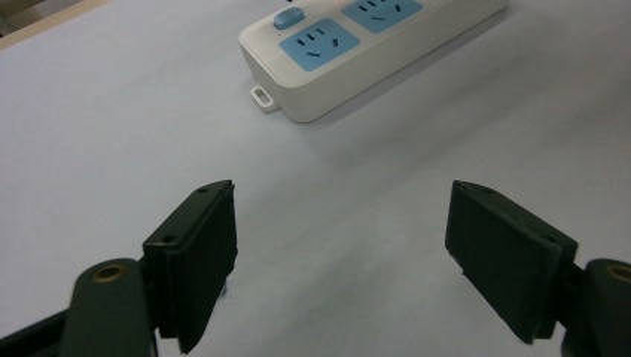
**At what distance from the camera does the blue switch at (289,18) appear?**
18.7 centimeters, roughly.

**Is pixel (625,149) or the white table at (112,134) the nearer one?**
Pixel (625,149).

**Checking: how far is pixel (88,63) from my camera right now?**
Roughly 26.1 centimeters.

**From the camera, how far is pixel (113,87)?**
Around 23.6 centimeters.

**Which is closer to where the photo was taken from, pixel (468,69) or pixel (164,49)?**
It looks like pixel (468,69) is nearer.

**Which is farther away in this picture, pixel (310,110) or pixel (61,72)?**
Pixel (61,72) is the more distant one.

